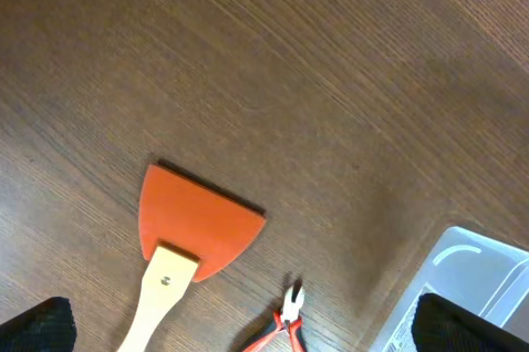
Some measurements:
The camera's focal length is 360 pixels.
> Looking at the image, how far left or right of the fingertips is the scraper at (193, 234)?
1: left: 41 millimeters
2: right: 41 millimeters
1
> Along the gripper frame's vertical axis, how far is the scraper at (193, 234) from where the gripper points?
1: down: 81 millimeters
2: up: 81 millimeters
1
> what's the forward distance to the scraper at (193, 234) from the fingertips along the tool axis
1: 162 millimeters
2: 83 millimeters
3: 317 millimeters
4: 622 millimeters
1
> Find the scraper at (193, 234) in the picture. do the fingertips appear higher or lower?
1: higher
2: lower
2
